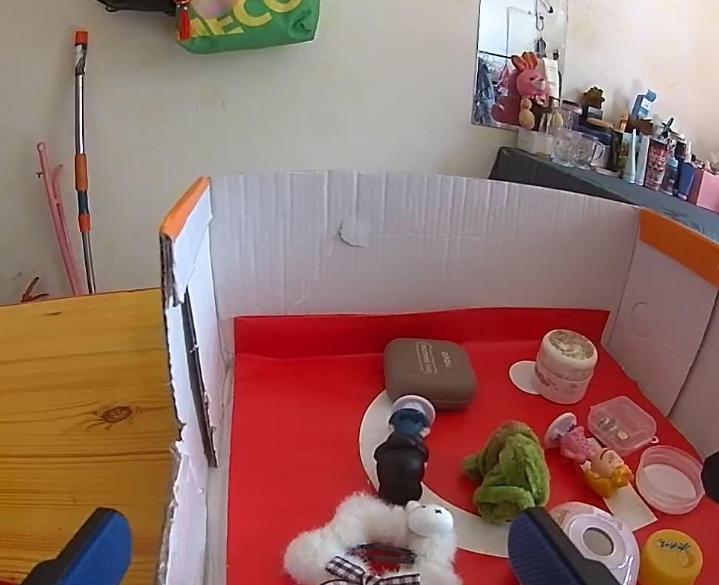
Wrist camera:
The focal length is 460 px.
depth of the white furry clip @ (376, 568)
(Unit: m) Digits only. 0.127
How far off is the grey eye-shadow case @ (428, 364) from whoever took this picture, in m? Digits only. 0.236
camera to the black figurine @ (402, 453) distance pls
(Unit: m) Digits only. 0.170
